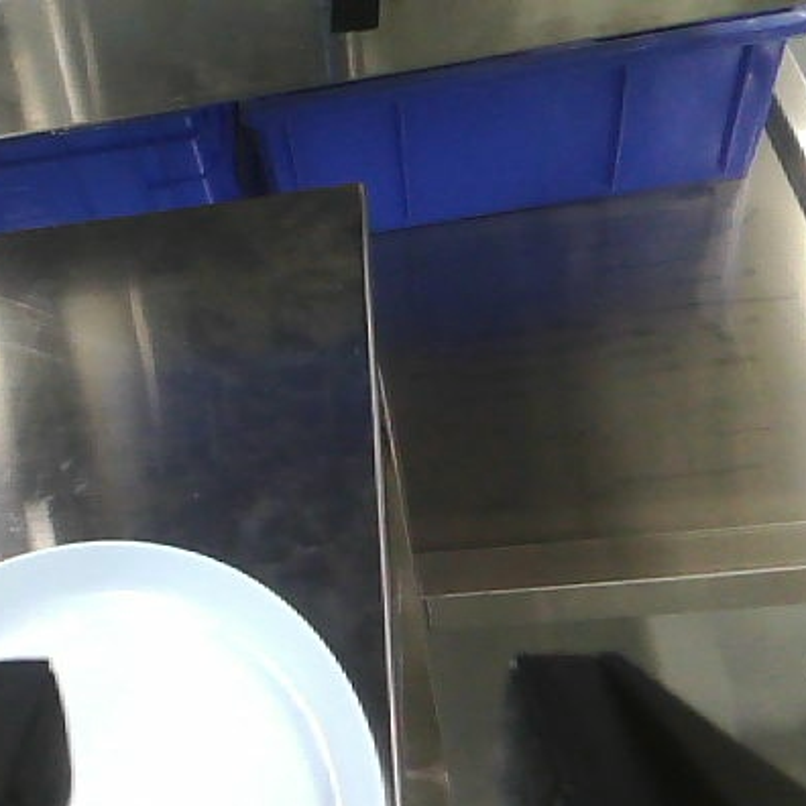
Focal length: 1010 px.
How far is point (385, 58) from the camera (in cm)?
39.9
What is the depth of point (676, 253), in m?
0.943
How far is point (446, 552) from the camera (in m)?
0.788
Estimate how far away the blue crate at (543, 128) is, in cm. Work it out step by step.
Real size ≈ 45.6 cm
Edge pixels: (264, 176), (770, 91)
Apparent size = √((770 - 264)² + (176 - 91)²) = 513 px
Distance from the camera = focal length × real size / apparent size = 1010 × 45.6 / 513 = 89.8 cm
